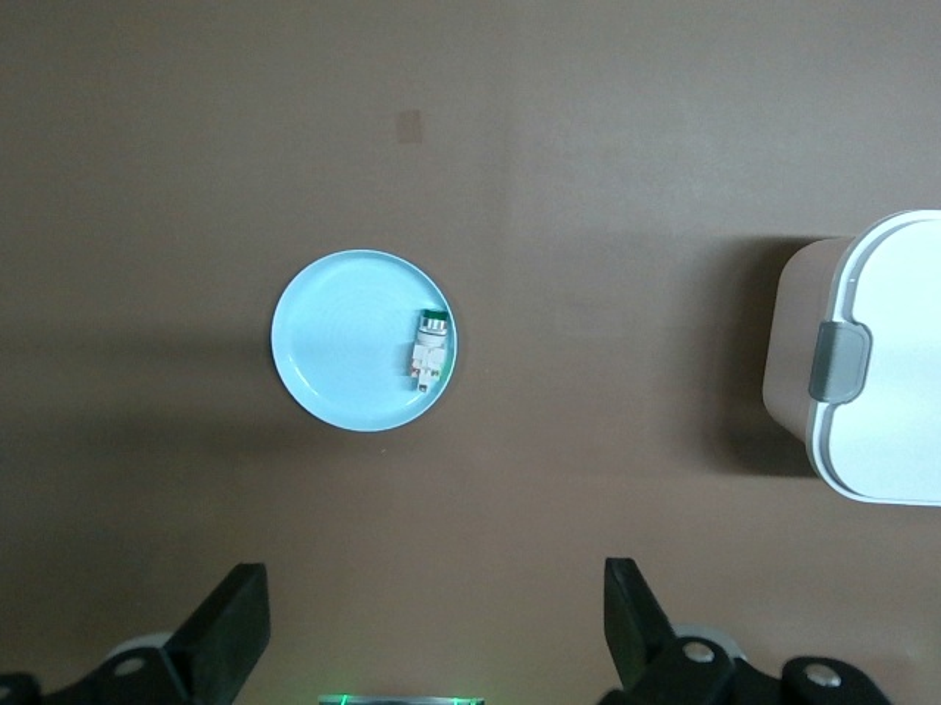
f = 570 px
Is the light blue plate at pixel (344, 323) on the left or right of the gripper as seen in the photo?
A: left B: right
A
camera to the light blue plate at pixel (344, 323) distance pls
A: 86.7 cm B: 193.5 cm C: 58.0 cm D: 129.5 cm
C
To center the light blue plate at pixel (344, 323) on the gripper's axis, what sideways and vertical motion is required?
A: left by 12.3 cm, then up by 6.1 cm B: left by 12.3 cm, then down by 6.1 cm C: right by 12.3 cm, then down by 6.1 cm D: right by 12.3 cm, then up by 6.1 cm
A
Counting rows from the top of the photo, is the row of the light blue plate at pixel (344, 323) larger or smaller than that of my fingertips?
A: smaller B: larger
A
